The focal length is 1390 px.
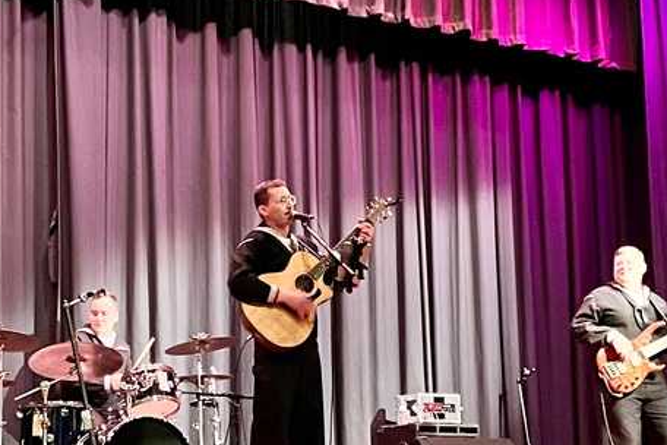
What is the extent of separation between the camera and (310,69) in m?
8.46

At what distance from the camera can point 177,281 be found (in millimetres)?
7732

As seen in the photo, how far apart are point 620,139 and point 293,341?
5.03 m

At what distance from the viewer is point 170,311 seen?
25.2 ft

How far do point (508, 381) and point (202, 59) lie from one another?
2836 millimetres

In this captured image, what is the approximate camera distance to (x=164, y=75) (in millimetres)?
7834

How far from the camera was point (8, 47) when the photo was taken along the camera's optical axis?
24.0ft

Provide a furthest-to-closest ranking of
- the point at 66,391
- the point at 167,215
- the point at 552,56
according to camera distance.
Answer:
1. the point at 552,56
2. the point at 167,215
3. the point at 66,391

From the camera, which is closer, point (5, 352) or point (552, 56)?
point (5, 352)

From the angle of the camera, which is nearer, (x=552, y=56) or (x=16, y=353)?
(x=16, y=353)

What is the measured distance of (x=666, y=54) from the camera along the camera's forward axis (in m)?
8.96

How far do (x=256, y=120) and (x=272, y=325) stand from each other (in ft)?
10.0

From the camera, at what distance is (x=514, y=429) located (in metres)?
8.85

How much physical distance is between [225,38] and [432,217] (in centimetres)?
175

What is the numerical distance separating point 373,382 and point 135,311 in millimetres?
1678

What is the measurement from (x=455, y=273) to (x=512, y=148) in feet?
3.25

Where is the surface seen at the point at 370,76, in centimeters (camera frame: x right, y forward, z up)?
(23, 875, 91)

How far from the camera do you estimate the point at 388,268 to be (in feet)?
28.2

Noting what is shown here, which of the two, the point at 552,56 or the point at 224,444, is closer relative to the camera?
the point at 224,444

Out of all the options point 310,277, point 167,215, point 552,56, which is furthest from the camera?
point 552,56

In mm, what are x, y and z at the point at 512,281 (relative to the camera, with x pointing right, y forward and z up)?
(1141, 9035, -380)

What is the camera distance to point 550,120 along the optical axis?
9.40 metres

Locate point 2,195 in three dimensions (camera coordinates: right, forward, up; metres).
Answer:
(-1.71, 7.09, 0.14)
